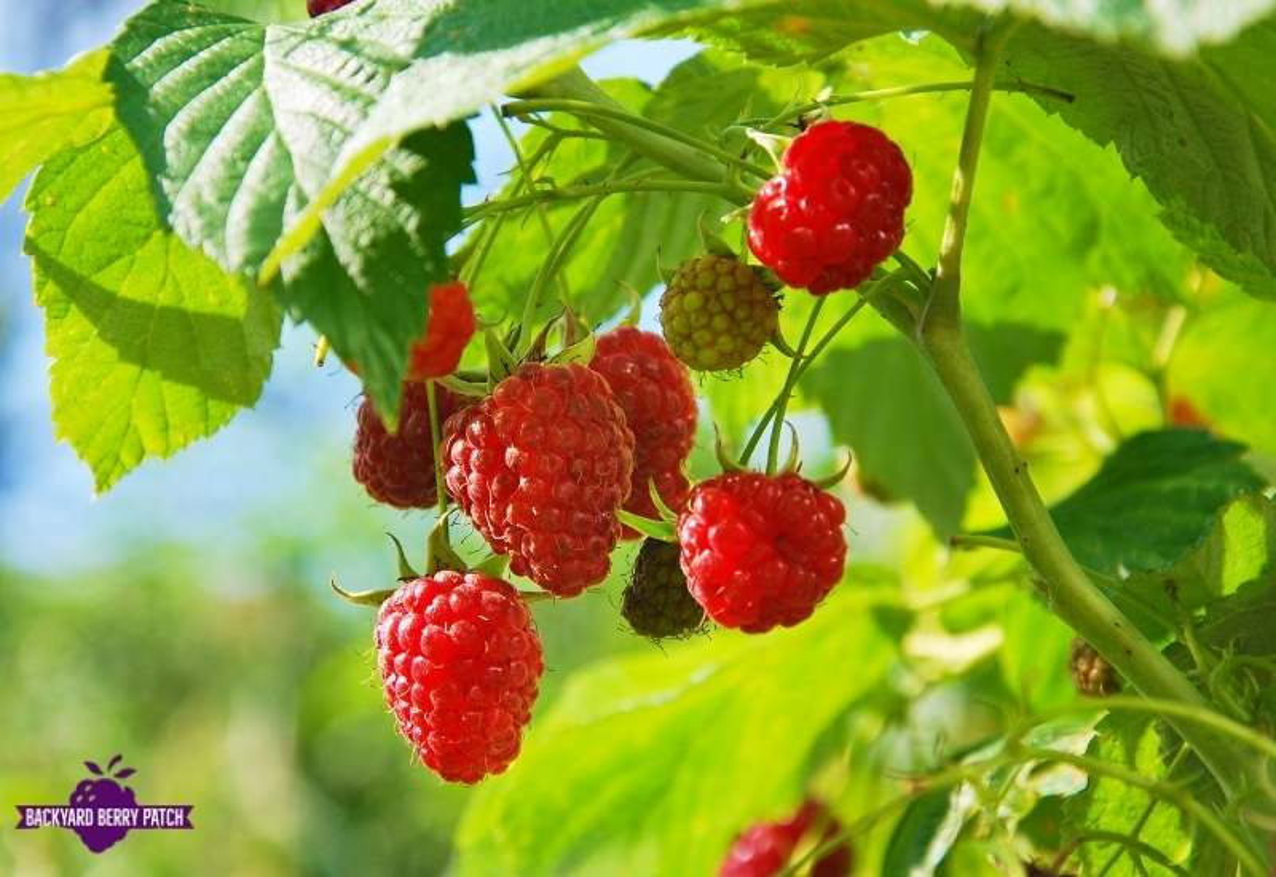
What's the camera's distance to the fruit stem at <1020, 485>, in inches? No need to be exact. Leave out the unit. 11
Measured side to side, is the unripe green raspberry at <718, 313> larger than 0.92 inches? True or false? false
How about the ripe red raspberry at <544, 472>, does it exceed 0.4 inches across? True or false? true
